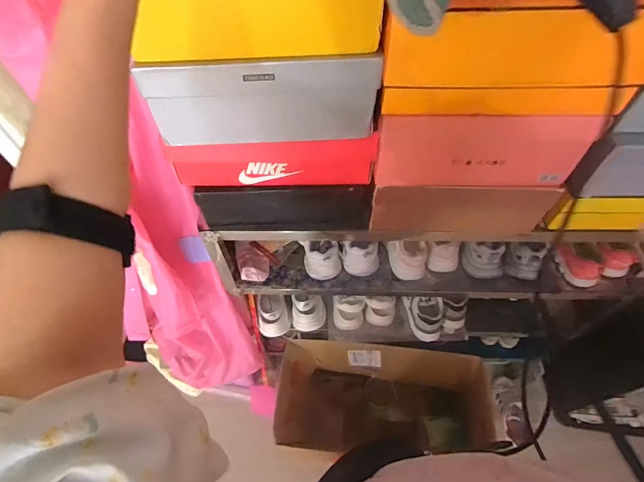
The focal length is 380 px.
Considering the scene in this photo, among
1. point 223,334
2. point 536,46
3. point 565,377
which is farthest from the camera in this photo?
point 565,377

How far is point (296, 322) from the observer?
1044mm

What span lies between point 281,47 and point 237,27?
55 millimetres

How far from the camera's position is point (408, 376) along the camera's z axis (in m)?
1.157

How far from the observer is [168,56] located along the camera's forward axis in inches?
17.87

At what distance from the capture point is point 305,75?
0.461 m

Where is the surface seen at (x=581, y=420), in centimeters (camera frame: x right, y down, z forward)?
(83.5, 57.9, 125.8)

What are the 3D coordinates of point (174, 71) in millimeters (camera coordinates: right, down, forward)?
(-181, -208, 453)

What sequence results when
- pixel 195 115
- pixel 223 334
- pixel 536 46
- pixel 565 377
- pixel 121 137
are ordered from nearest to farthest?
pixel 121 137
pixel 536 46
pixel 195 115
pixel 223 334
pixel 565 377

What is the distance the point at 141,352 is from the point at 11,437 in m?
1.054

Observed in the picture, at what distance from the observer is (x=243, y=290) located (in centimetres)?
89.1

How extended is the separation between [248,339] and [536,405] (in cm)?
102.8

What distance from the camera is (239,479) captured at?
32.42 inches

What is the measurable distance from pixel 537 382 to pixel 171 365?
119.1 cm

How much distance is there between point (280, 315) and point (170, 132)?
0.614 m

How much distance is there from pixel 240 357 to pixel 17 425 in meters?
0.956

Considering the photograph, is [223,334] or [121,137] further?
[223,334]

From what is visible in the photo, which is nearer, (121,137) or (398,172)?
(121,137)

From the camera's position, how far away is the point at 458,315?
1.043m

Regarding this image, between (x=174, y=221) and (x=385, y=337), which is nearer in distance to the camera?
(x=174, y=221)

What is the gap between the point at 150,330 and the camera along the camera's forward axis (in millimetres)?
1104

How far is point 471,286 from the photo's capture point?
0.906 metres

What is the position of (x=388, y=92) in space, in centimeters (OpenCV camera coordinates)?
(8.3, -18.9, 48.2)
